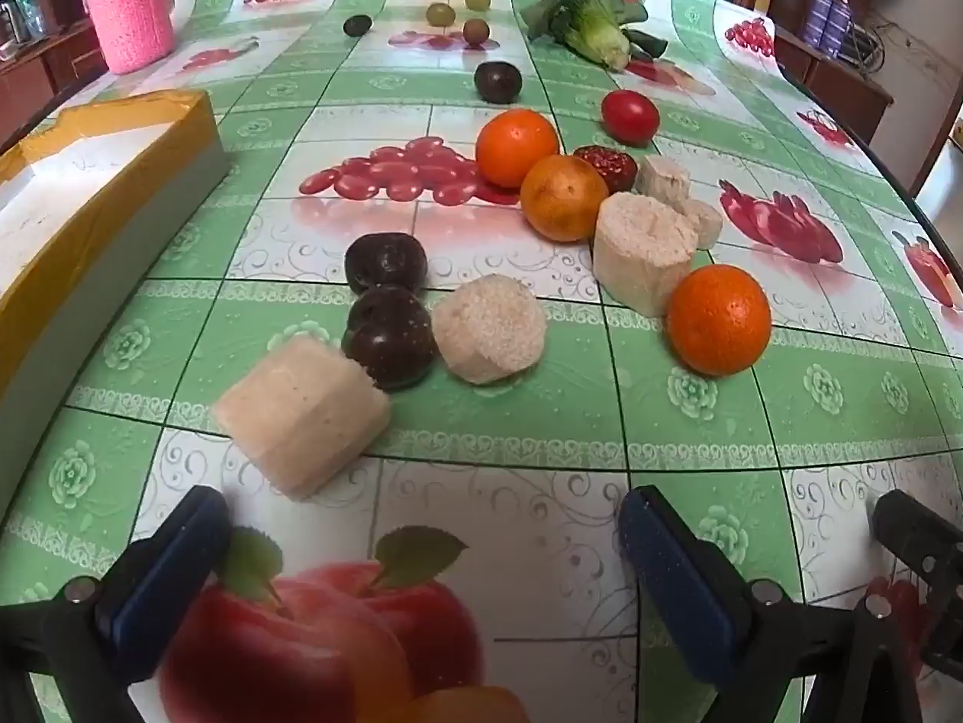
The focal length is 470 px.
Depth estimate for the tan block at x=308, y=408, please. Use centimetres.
about 9.8 centimetres

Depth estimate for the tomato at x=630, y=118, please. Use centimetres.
about 20.0 centimetres

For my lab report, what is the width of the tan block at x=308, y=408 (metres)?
about 0.032 metres

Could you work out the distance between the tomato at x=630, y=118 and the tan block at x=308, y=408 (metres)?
about 0.210 metres

